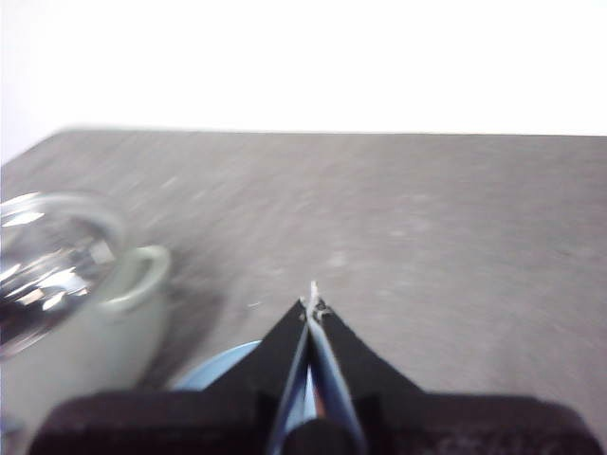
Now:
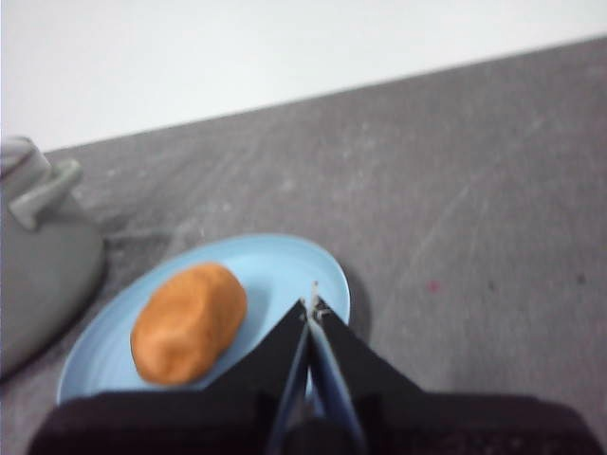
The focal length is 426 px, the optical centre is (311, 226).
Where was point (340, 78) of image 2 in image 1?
[402, 123]
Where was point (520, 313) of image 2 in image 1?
out of view
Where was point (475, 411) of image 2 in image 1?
on the gripper
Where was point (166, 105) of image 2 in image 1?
[224, 112]
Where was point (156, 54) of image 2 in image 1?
[223, 64]
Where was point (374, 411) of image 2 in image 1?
on the gripper
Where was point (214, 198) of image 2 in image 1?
[268, 256]
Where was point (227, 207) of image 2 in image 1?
[280, 272]
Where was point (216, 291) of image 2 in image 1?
hidden
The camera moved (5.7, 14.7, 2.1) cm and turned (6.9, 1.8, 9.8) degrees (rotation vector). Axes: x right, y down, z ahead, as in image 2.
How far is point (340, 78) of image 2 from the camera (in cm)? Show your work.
Same point in image 1: (402, 123)
Lens distortion: small
Without the rotation = (402, 123) rotated by (-6.9, -1.8, -9.8) degrees = (372, 164)
Disparity in y = 164 - 78 = 86 px
Pixels from centre = 164 - 226 = -62 px
Depth = (focal length · move down - pixels from centre · move ahead) / disparity = (426 · 14.7 - (-62) · 2.1) / 86 = (6262.2 - (-130.2)) / 86 = 6392.4 / 86 = 74.3 cm
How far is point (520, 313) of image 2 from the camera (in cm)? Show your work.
Same point in image 1: out of view, so can't triangulate
Depth ≈ 26.0 cm
